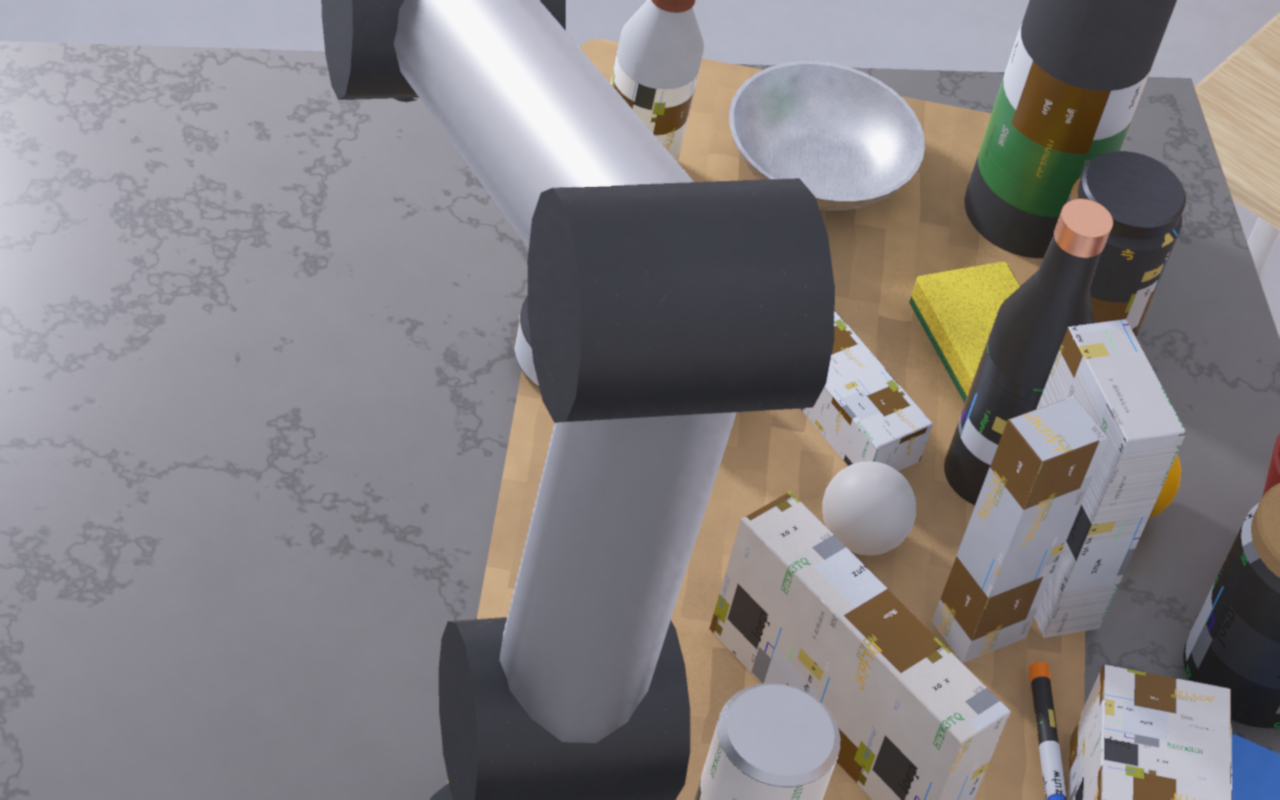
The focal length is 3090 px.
[request] Tell me the distance from the camera to the bowl near (x=827, y=132).
a: 21 cm b: 97 cm c: 212 cm d: 45 cm
[reply] c: 212 cm
[request] Tell me the distance from the camera to the ball near (x=869, y=508).
a: 115 cm b: 295 cm c: 72 cm d: 184 cm
[reply] d: 184 cm
[request] Tell me the distance from the camera to the spot at pixel (x=1005, y=283).
a: 202 cm b: 102 cm
[reply] a: 202 cm
